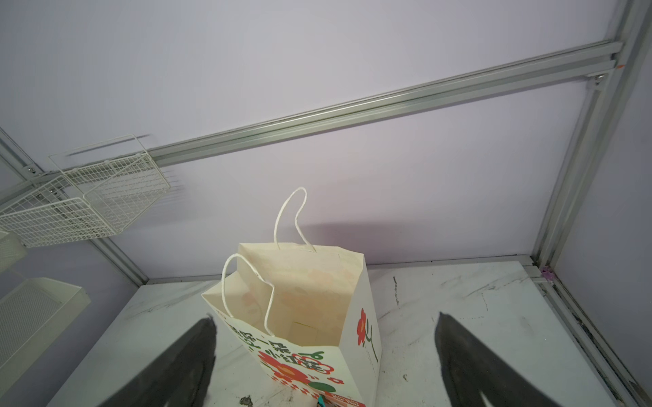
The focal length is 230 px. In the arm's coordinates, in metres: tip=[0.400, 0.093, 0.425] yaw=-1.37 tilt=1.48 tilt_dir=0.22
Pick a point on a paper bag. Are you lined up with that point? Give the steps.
Paper bag: pixel (295, 301)
Where the gripper would land if lowered vertically: below the image
Error right in the image ~ -0.130 m
Error up in the image ~ 0.235 m
Image right, in the arm's axes = (cos(yaw), sin(yaw)) = (cos(-1.37), sin(-1.37)) = (0.199, -0.980)
Image up, in the arm's axes = (-sin(yaw), cos(yaw)) = (0.980, 0.199)
Move = error right * image right + error up * image up = -0.130 * (0.199, -0.980) + 0.235 * (0.980, 0.199) = (0.204, 0.174) m
New position = tip + move = (0.400, 0.093) + (0.204, 0.174) = (0.604, 0.267) m
Distance to move = sqrt(0.204**2 + 0.174**2) = 0.268 m
Lined up (within 0.02 m)? 0.268 >= 0.02, so no
